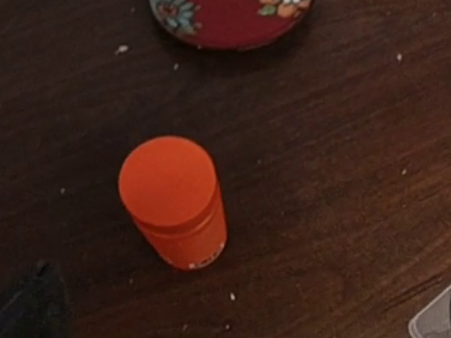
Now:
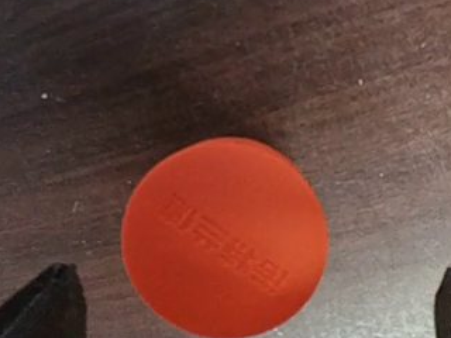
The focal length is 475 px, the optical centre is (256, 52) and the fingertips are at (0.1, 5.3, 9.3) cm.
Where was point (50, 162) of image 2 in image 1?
[67, 231]
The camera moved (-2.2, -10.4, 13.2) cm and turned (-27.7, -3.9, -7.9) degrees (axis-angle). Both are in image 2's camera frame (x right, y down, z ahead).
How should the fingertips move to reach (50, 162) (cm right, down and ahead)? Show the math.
Match in image 1: (67, 231)
Lens distortion: too large to triangulate
Depth by eye ≈ 21.5 cm
Right of the camera ≈ -10.2 cm
Down from the camera ≈ 5.4 cm
From the fingertips = (right, down, depth) - fingertips = (-10.2, 5.4, 21.5) - (0.1, 5.3, 9.3) = (-10.3, 0.1, 12.2) cm
Between the fingers? no
